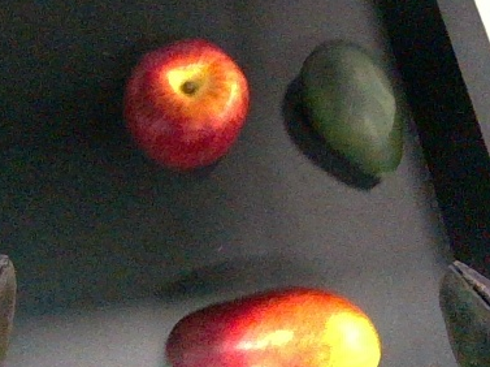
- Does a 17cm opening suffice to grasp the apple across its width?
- Yes
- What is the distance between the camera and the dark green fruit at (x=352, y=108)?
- Roughly 33.4cm
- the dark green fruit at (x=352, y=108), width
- Roughly 5.7cm
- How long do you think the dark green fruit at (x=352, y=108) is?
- Roughly 9.8cm
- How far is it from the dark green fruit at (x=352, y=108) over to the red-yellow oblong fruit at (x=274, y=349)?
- Roughly 15.9cm
